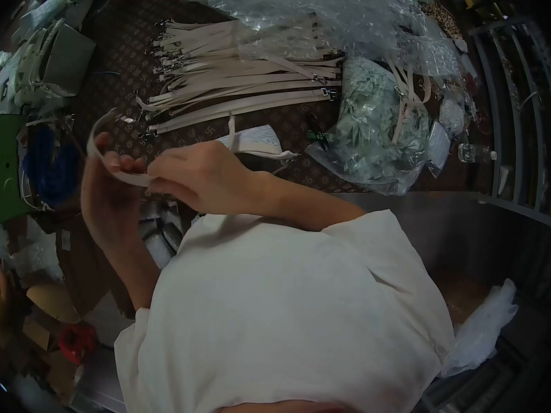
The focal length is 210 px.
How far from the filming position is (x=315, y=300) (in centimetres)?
15.7

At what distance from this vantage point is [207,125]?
47.6 centimetres

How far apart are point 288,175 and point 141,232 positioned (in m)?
1.066

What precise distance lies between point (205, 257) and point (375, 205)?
151.6cm

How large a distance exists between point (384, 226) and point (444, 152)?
59.5 centimetres

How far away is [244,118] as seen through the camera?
18.71 inches

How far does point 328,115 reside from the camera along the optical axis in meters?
0.502

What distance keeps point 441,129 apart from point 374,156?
0.345 m

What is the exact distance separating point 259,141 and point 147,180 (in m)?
0.243

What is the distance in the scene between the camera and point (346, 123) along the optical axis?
17.83 inches

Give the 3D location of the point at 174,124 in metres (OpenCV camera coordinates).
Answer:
(-0.253, -0.207, 0.459)

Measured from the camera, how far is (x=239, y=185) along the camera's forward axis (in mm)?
205

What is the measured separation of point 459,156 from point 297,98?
0.676 metres

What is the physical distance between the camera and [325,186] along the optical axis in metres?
0.546

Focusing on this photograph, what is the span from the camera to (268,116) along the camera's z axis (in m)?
0.482

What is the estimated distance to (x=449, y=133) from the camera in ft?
1.752

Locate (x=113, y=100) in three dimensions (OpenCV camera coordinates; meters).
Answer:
(-0.463, -0.307, 0.416)

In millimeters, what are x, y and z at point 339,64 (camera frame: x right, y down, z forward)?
(179, -389, 467)
